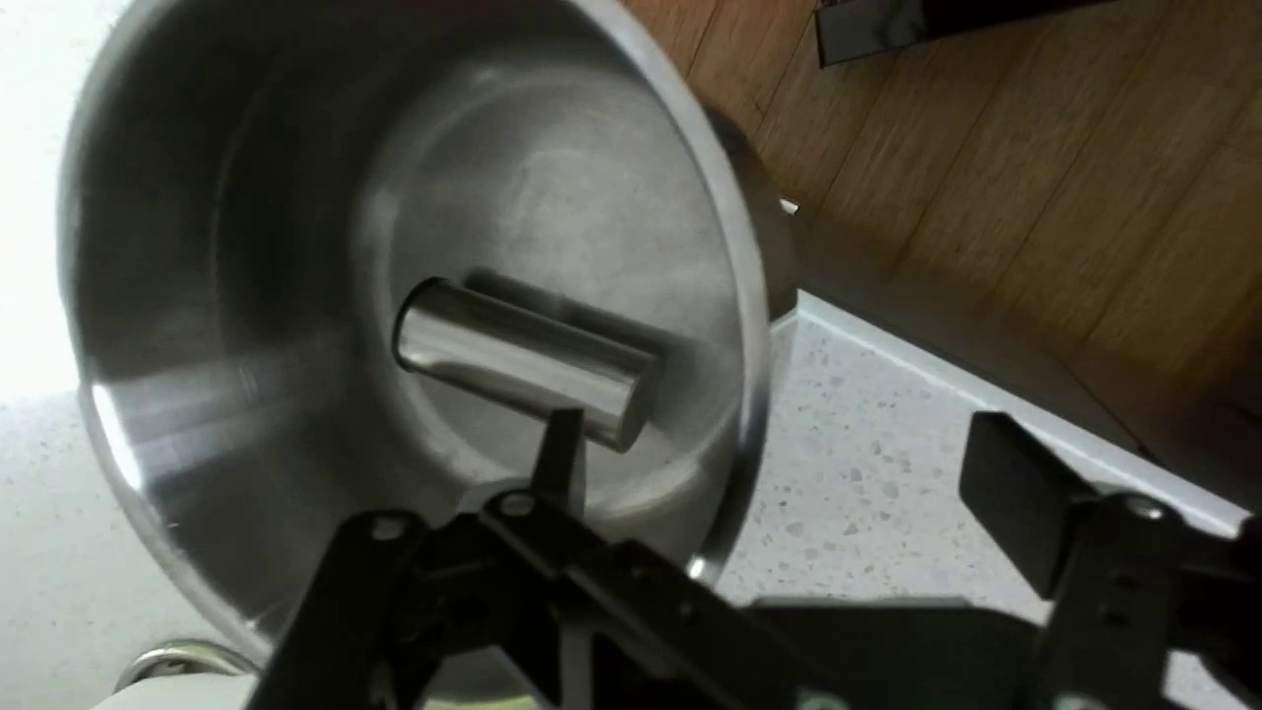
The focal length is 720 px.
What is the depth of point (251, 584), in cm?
18.9
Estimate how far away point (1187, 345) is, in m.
0.945
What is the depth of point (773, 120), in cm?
105.1
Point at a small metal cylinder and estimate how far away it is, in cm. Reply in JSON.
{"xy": [475, 341], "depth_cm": 22.0}
